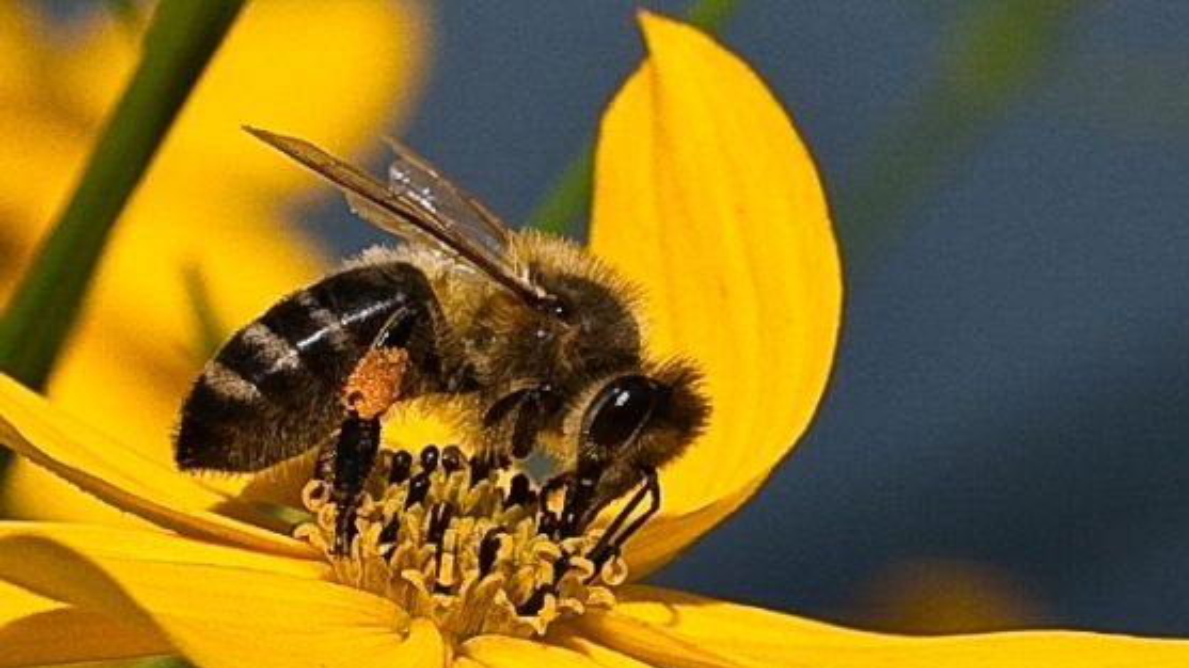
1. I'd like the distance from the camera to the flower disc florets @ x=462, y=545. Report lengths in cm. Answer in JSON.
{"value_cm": 9.2}
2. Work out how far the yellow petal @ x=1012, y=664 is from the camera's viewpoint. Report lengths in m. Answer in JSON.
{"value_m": 0.089}
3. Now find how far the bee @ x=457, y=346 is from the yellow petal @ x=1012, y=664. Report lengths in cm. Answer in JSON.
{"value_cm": 1.9}
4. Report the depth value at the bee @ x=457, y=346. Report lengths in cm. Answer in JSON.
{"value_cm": 9.9}
